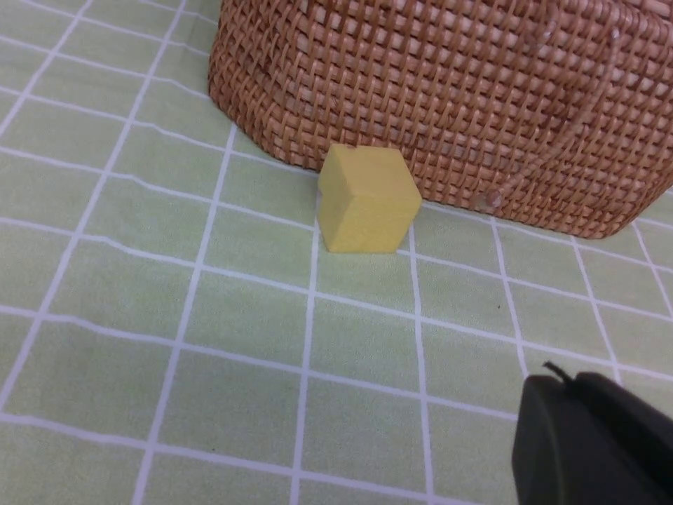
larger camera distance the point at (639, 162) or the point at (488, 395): The point at (639, 162).
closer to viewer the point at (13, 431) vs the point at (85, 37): The point at (13, 431).
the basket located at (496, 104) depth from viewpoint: 11.0 inches.
